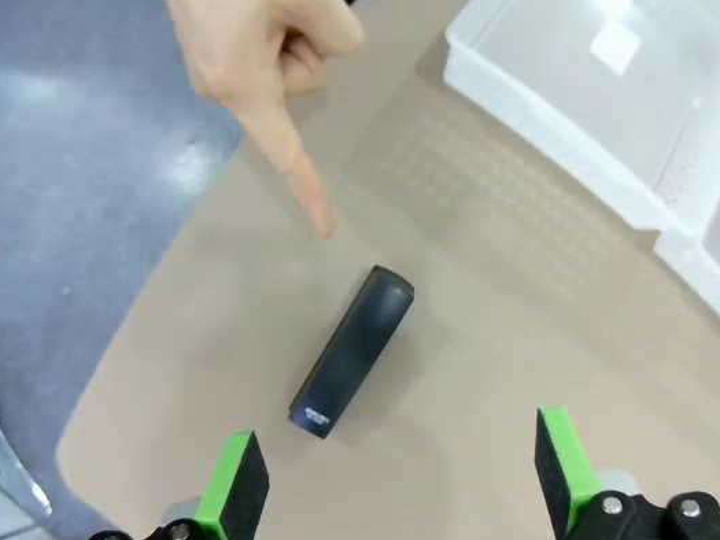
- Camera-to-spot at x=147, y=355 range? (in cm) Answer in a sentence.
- I'd estimate 33.6 cm.
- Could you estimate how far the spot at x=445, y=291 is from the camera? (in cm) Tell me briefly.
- About 34.7 cm.
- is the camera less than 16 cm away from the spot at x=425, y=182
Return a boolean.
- false
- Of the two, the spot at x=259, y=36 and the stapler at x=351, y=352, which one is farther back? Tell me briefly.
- Looks like the stapler at x=351, y=352.
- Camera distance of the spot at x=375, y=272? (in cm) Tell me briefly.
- Roughly 30.2 cm from the viewpoint.
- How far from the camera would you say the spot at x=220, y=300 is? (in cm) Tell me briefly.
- About 34.0 cm.
